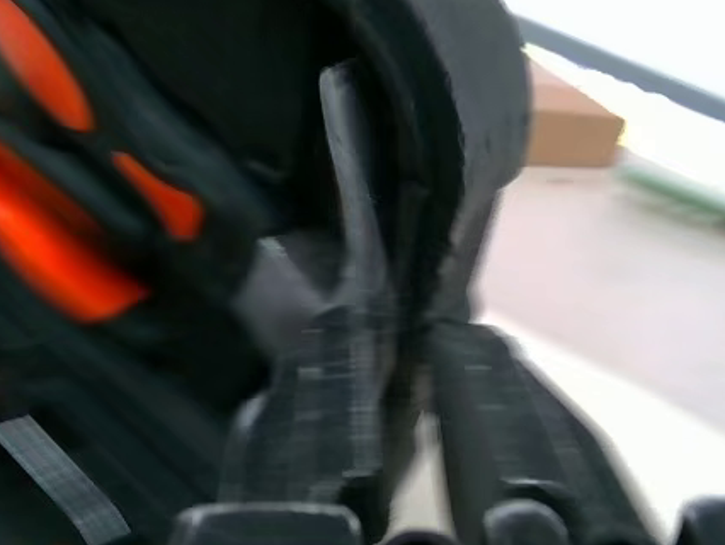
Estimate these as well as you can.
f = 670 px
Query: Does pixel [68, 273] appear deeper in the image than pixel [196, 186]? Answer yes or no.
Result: Yes.
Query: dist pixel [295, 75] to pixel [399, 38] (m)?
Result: 0.029 metres.
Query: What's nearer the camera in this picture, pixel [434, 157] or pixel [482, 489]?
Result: Pixel [482, 489].
